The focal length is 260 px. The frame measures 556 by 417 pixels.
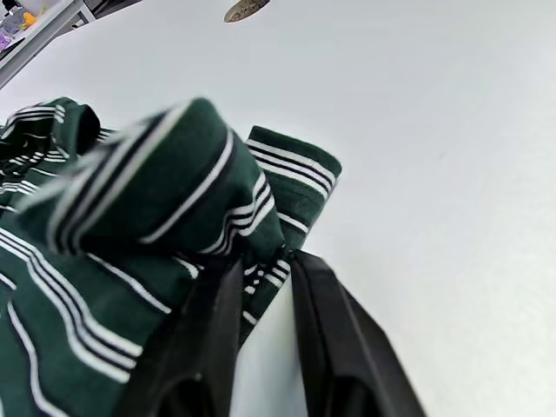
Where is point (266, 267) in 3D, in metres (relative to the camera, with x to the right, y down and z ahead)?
(-0.004, 0.016, 0.098)

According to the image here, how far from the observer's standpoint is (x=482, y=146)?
4.08 inches

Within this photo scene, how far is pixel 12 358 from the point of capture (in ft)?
0.340

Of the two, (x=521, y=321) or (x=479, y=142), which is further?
(x=479, y=142)

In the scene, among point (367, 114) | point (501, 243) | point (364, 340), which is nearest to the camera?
point (364, 340)

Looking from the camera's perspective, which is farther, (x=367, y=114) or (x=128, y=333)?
(x=367, y=114)

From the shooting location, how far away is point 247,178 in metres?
0.092

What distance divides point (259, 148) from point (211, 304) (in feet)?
0.276

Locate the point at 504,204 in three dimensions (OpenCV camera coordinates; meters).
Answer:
(0.078, -0.007, 0.090)

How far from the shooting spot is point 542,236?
0.268 feet

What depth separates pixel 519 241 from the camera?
8.3cm

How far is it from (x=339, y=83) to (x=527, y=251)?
0.118 m

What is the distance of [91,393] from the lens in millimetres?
87

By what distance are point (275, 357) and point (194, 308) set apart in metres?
0.037

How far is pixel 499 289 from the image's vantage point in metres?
0.079

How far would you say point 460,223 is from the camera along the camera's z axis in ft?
0.301

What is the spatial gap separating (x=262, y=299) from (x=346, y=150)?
0.247ft

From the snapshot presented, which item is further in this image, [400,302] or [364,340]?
[400,302]

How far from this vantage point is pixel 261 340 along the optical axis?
92 millimetres

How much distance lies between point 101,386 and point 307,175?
4.24 inches

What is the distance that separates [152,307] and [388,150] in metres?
0.113

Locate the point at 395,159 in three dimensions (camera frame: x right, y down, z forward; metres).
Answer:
(0.050, -0.028, 0.112)

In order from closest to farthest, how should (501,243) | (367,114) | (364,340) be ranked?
(364,340) < (501,243) < (367,114)
